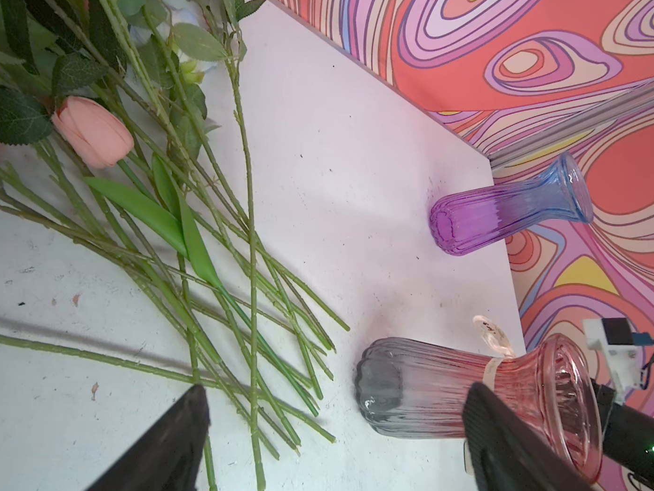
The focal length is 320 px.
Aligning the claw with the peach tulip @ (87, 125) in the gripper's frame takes 6 inches left and 2 inches up.
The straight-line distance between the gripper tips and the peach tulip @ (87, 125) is 9 inches.
